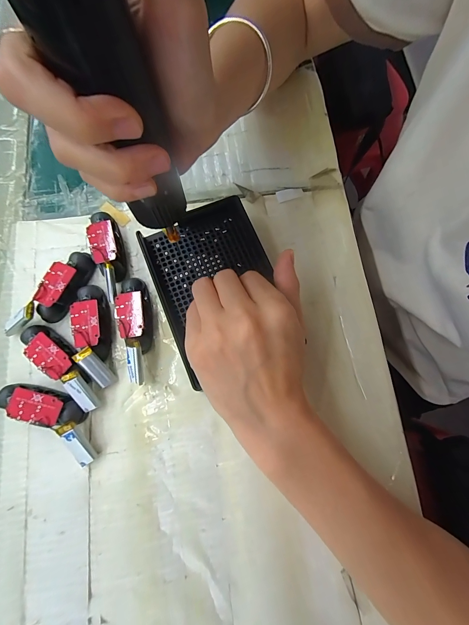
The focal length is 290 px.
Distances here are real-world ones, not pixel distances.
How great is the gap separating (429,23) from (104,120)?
25.8 centimetres

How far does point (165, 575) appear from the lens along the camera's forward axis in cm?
20.0

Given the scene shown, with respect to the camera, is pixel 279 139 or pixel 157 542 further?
pixel 279 139

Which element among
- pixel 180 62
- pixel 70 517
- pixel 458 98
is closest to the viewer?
pixel 180 62

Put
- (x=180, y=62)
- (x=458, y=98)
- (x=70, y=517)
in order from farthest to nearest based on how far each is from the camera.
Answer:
(x=70, y=517) → (x=458, y=98) → (x=180, y=62)

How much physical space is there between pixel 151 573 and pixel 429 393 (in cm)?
38.4

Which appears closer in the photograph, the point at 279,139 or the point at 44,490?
the point at 44,490

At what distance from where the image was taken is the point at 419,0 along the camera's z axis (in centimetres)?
19.1

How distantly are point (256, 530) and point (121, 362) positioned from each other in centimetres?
16.2

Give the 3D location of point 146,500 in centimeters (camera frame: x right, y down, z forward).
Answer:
(-6.4, 13.7, 21.0)

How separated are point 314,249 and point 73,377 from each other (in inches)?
8.71

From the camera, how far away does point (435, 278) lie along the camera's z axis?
25.6 cm

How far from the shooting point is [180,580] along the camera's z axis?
198mm

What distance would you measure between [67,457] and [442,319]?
34.9cm

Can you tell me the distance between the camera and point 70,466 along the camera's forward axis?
21.7 centimetres

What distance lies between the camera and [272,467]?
0.533 ft

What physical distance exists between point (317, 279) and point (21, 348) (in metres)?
0.255

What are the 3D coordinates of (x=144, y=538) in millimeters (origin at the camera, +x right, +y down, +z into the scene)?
(-63, 161, 205)

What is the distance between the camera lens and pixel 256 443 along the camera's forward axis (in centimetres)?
16.8

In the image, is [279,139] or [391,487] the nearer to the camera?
[391,487]

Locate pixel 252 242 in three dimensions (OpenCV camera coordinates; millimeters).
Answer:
(16, -60, 241)

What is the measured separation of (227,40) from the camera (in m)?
0.210

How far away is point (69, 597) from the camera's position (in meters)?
0.198
